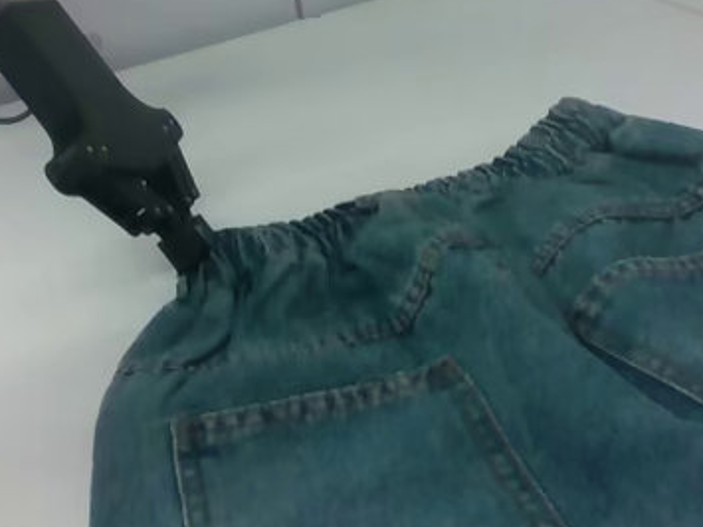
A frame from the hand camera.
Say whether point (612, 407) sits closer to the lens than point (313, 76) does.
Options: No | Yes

Yes

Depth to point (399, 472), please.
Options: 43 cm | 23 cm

43 cm

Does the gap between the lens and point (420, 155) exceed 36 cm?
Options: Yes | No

Yes

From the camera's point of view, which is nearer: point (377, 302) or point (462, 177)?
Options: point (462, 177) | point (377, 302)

point (377, 302)

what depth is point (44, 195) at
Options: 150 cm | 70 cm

70 cm

